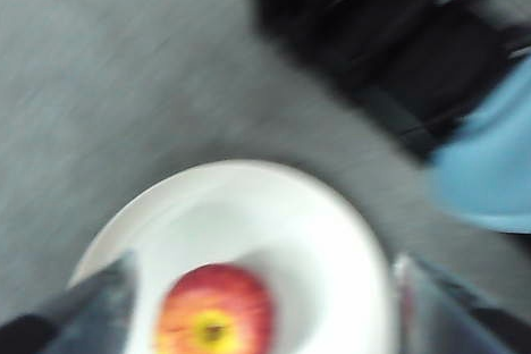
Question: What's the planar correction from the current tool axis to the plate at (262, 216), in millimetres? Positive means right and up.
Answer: (-4, -78)

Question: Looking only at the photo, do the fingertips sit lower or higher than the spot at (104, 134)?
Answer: lower

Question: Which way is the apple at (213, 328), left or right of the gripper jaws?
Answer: left

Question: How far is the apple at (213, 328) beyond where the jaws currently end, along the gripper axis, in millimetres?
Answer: 100

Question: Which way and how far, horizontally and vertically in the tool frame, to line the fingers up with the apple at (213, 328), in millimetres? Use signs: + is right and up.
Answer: (-29, -99)

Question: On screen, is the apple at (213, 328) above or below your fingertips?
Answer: below

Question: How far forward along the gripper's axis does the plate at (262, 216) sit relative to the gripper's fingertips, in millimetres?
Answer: 185

